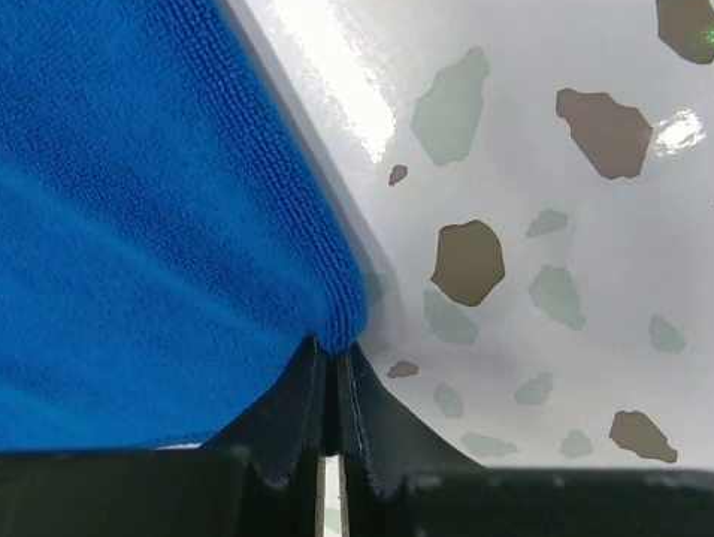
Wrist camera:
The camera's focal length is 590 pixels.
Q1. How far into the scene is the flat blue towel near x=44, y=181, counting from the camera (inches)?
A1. Maybe 5.5 in.

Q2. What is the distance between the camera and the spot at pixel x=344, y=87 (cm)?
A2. 11.6 cm.

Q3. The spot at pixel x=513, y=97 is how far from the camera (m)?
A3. I'd say 0.109 m.

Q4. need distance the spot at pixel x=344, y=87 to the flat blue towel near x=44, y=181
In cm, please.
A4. About 7.8 cm.

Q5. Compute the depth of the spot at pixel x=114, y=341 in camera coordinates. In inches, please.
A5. Close to 6.4 in.

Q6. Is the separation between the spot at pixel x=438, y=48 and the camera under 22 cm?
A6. Yes

